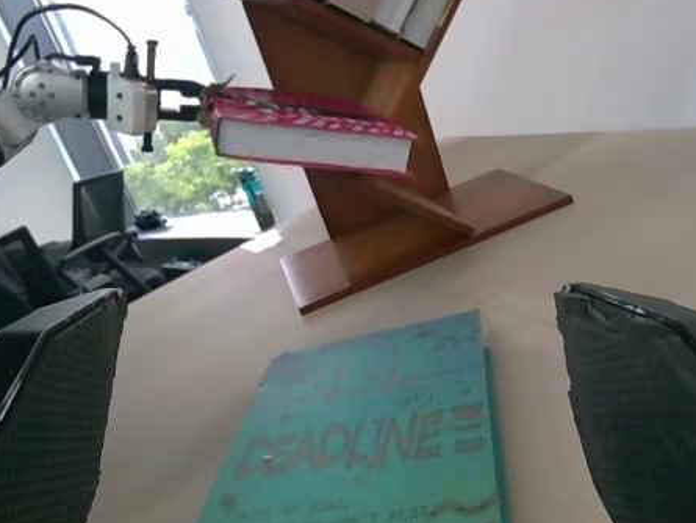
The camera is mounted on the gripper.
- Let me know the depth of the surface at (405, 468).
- 312 mm
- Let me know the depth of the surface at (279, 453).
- 361 mm
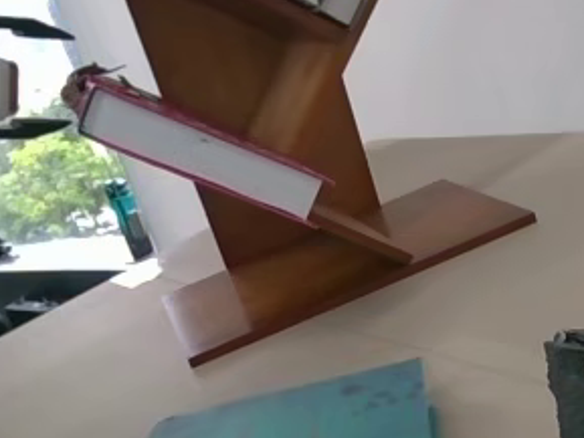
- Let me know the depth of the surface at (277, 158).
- 472 mm
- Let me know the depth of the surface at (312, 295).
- 592 mm
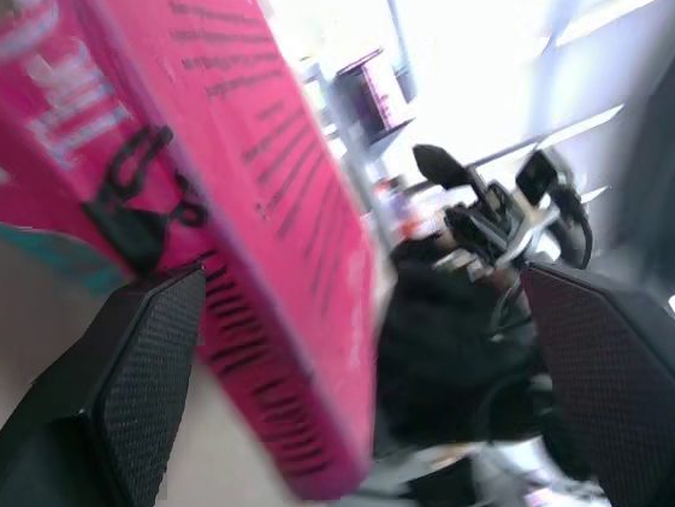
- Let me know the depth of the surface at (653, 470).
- 63 mm
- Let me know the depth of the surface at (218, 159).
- 113 mm
